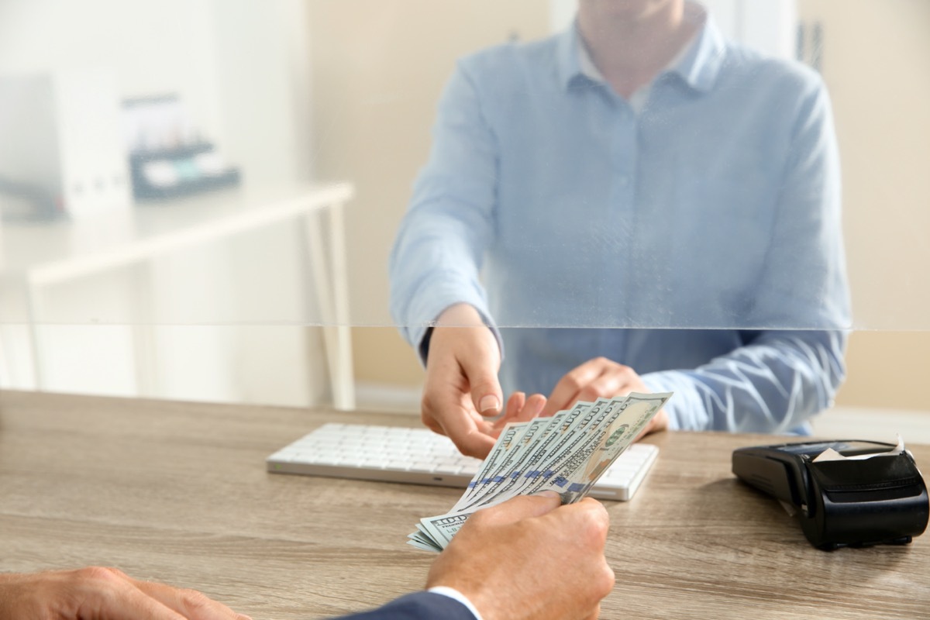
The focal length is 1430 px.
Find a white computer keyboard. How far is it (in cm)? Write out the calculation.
Pixel: (422, 457)
Edge pixels: (271, 455), (645, 471)
Apparent span = sqrt((645 - 271)**2 + (471 - 455)**2) = 374 px
Actual span ~ 27.5 cm
Distance from the camera = focal length * actual span / apparent span = 1430 * 27.5 / 374 = 105.1 cm
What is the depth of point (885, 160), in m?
0.808
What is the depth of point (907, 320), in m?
0.828
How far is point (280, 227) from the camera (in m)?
0.888
